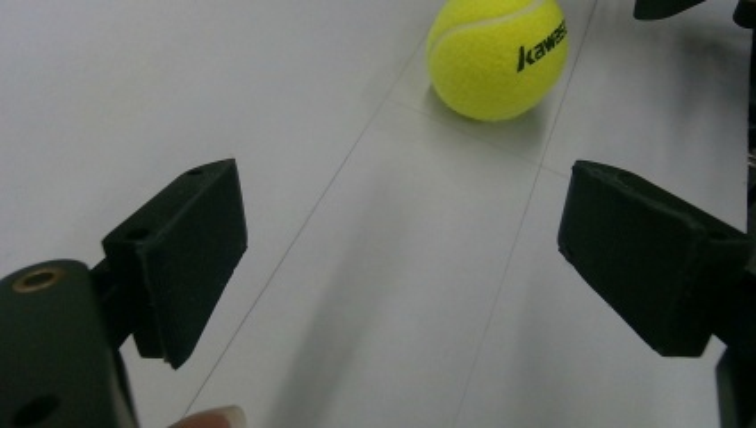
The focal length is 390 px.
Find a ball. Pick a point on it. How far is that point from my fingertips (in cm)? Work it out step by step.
Where the fingertips would meet: pixel (395, 197), depth ≈ 10.8 cm
Ball: pixel (498, 56), depth ≈ 16.5 cm
Ahead = object depth - fingertip depth = 16.5 - 10.8 = 5.7 cm
Right of the fingertips ≈ 4.7 cm
Down from the fingertips ≈ -6.3 cm
Distance = √(ahead² + right² + down²) = √(5.7² + 4.7² + (-6.3)²) = 9.7 cm
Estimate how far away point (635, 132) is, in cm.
22.5
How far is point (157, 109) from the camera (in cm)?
19.8
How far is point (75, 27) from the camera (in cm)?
21.7
